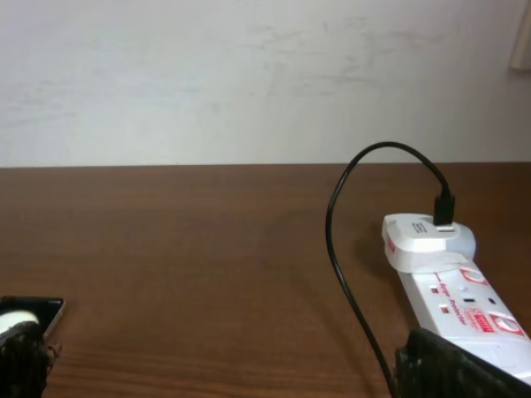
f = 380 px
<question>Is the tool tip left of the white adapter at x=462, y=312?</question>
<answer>Yes</answer>
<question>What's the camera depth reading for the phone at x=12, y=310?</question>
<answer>Roughly 35.4 cm</answer>
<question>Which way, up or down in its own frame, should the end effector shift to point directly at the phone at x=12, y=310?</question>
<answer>Down</answer>
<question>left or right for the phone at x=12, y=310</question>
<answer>Left</answer>
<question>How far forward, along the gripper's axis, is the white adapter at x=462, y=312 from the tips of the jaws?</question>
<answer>Roughly 15.7 cm</answer>
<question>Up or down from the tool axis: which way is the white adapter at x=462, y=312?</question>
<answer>Down</answer>
